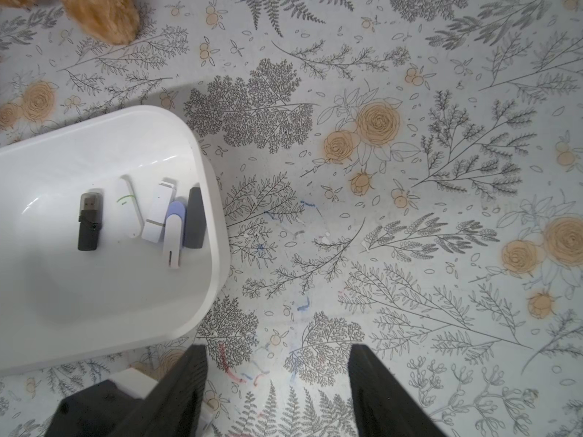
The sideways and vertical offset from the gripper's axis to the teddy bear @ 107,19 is 16.1cm to the left and 14.1cm up.
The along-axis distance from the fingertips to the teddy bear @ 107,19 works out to 21.7cm.
